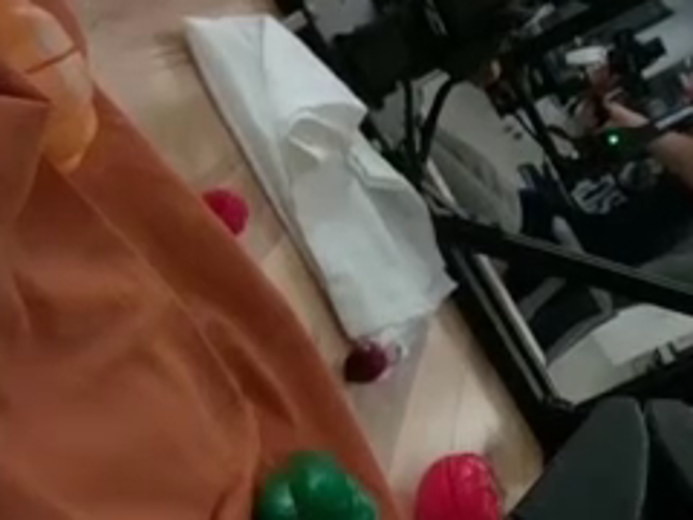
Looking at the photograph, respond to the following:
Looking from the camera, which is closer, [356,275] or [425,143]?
[356,275]

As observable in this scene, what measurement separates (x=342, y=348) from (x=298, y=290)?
0.149 ft

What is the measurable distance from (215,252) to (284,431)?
0.270 ft

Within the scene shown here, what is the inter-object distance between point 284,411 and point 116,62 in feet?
0.644

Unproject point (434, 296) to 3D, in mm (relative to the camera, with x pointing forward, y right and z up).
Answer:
(745, 71, -29)

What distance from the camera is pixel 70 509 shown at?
0.292m

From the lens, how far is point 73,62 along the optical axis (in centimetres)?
37.3

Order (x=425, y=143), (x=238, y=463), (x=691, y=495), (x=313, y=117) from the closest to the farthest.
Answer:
1. (x=691, y=495)
2. (x=238, y=463)
3. (x=313, y=117)
4. (x=425, y=143)

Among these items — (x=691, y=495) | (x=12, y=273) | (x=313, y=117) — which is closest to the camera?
(x=691, y=495)

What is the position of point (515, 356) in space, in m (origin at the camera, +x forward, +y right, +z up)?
(0.866, 0.158, -0.091)

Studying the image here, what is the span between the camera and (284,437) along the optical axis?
41.8 cm

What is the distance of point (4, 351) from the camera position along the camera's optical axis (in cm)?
31.2

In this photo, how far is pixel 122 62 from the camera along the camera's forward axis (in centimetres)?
50.2

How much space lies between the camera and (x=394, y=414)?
1.964ft

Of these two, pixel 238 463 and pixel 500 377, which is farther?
pixel 500 377

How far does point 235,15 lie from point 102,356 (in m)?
0.387

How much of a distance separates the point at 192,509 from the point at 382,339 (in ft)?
0.925

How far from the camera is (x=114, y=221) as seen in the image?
39.9cm

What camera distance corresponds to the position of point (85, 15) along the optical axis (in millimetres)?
492

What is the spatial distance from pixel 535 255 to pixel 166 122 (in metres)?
0.410

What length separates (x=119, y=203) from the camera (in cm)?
40.3

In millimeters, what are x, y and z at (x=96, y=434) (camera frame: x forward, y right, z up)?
(325, -77, -56)

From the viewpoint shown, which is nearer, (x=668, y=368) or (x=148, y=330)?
(x=148, y=330)
